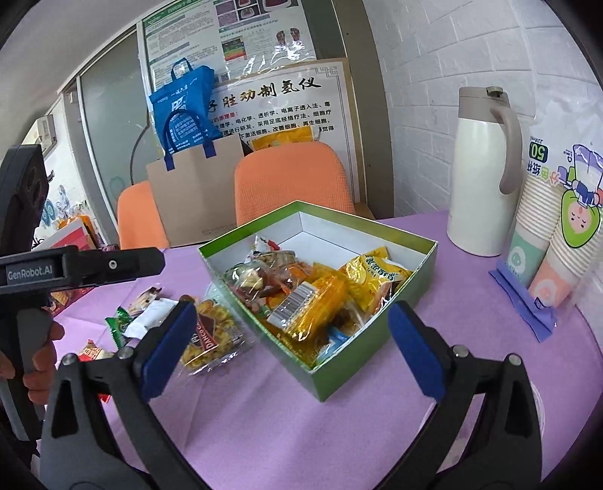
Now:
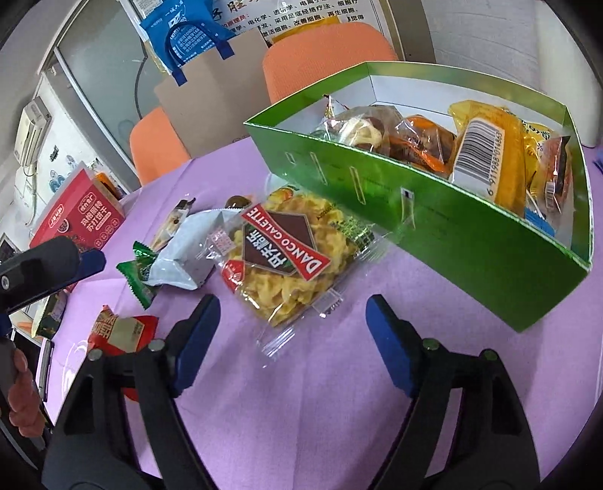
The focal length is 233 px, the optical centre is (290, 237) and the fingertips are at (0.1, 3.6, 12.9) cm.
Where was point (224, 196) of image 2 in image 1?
[179, 292]
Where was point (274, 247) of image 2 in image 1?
[195, 332]
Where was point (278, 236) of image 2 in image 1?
[199, 327]
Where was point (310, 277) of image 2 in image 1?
[206, 350]
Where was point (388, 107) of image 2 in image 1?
[284, 254]
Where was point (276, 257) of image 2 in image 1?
[195, 337]
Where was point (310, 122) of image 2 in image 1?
[242, 252]
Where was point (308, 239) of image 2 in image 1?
[211, 332]
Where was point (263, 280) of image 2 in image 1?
[187, 347]
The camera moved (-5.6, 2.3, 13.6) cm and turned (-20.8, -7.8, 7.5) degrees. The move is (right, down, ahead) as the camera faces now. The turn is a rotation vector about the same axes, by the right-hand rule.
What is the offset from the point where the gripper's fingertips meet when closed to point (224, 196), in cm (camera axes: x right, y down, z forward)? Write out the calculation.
Match in image 1: (179, 292)
Lens distortion: too large to triangulate
Depth ≈ 26.8 cm
Right of the camera ≈ -7.9 cm
Down from the camera ≈ -4.8 cm
Offset = (right, down, depth) − fingertips = (-7.9, -4.8, 26.8) − (0.1, 3.6, 12.9) = (-8.0, -8.4, 13.9) cm
Between the fingers? no
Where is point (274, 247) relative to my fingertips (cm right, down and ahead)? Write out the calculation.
Match in image 1: (195, 332)
Lens distortion: too large to triangulate
Depth ≈ 14.1 cm
Right of the camera = (x − centre x) × depth ÷ focal length = (274 − 290) × 14.1 ÷ 233 = -1.0 cm
Down from the camera = (y − centre y) × depth ÷ focal length = (247 − 237) × 14.1 ÷ 233 = 0.6 cm
Offset = (right, down, depth) − fingertips = (-1.0, 0.6, 14.1) − (0.1, 3.6, 12.9) = (-1.1, -3.0, 1.2) cm
Between the fingers? no
